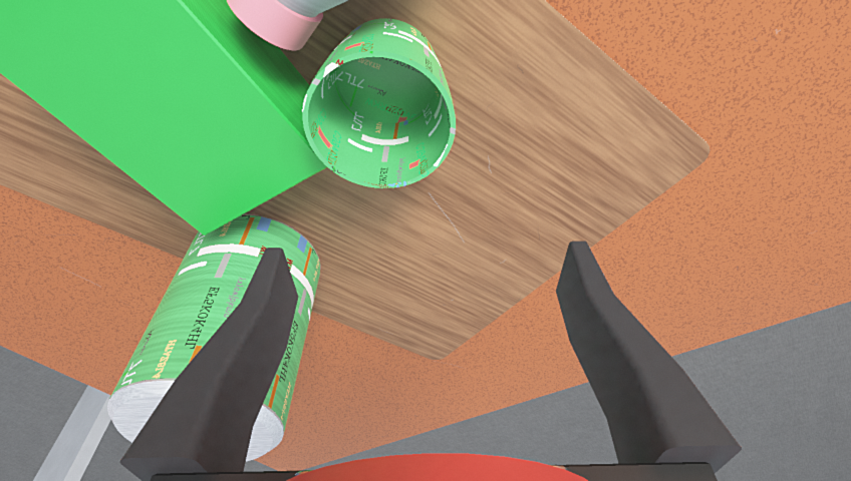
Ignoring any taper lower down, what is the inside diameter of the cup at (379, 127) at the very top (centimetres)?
5.2 cm
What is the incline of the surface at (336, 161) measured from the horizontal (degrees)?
86 deg
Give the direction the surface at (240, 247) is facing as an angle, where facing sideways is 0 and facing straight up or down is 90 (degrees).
0 deg
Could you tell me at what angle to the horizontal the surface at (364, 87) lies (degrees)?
0 deg
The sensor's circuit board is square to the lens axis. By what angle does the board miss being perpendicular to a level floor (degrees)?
47 deg
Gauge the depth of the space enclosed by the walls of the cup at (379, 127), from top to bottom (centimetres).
4.1 cm
